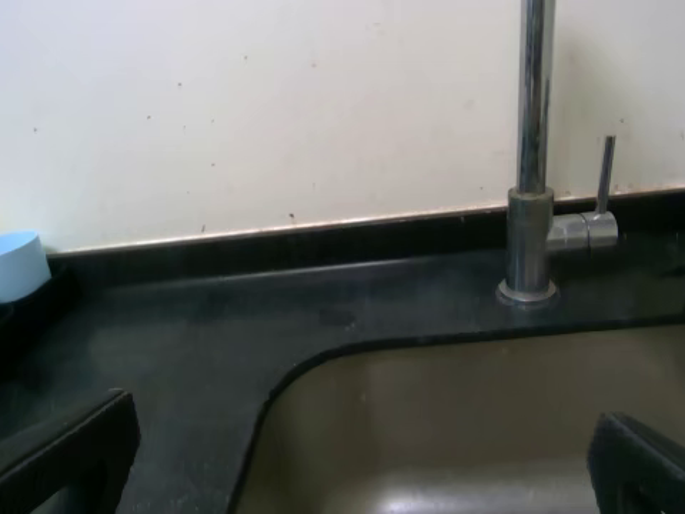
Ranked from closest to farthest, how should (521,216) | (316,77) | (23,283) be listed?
(521,216) < (316,77) < (23,283)

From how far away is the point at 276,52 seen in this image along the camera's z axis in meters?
0.431

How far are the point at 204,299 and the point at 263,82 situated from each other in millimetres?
222

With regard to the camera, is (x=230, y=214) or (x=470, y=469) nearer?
(x=470, y=469)

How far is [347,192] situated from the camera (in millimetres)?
482

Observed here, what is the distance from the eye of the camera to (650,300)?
36.9 cm

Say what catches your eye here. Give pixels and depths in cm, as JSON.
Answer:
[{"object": "faucet", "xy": [530, 157], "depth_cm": 35.6}]

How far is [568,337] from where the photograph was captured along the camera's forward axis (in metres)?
0.360

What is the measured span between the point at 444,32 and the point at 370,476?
0.397 meters

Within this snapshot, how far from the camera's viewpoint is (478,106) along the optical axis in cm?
43.9

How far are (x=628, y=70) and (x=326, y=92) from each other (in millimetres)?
284

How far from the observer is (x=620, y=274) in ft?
1.334

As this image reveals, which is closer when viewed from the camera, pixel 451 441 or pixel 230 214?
pixel 451 441

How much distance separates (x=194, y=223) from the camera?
0.507 meters

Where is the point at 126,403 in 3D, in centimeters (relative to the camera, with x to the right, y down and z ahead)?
(-4.3, 3.0, 9.6)

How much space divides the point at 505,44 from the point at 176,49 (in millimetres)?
300

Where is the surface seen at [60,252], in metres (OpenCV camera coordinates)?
(-0.311, -0.005, 0.528)

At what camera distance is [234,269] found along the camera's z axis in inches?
20.13
